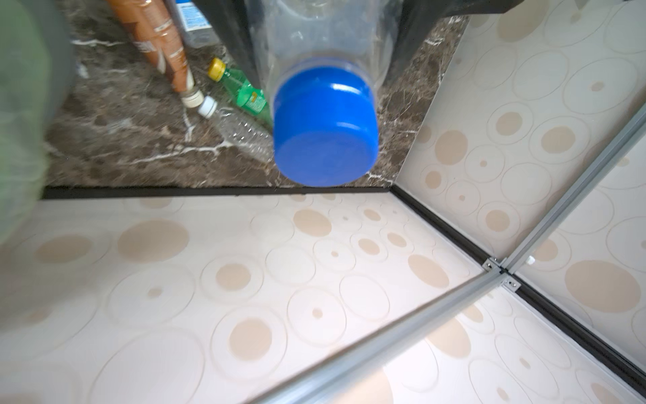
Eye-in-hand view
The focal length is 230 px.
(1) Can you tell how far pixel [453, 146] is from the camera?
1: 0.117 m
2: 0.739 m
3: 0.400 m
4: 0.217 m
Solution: 2
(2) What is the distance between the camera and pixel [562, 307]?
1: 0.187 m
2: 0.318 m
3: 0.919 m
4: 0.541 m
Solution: 4
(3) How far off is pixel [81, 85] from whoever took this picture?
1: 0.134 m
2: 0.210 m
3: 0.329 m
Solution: 3
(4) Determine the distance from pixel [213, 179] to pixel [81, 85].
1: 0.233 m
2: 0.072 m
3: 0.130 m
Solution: 1
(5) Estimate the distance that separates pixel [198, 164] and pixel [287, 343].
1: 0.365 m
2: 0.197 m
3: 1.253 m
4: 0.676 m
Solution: 1
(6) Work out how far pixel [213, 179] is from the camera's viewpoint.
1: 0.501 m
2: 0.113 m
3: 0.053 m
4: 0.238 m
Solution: 1
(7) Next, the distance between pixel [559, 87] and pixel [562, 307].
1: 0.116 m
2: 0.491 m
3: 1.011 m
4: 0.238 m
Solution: 2
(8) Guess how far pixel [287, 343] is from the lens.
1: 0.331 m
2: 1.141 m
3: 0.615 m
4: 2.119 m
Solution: 1
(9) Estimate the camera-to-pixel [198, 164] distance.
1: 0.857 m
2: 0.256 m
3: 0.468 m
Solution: 3
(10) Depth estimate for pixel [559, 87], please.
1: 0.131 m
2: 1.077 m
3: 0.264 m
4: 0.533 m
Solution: 4
